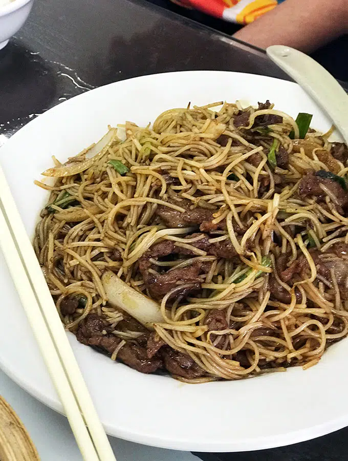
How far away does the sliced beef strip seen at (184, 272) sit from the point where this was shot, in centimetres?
Maybe 43.2 centimeters.

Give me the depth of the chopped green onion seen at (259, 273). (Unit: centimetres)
The camera is 43.6 centimeters from the chopped green onion seen at (259, 273).

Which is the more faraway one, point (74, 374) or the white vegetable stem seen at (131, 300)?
The white vegetable stem seen at (131, 300) is more distant.

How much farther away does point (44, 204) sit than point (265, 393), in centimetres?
Approximately 9.5 centimeters.

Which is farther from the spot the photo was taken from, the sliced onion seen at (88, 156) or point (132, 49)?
Point (132, 49) is further away.

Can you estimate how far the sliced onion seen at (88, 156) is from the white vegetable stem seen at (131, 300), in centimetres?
Looks like 13.5 centimeters.

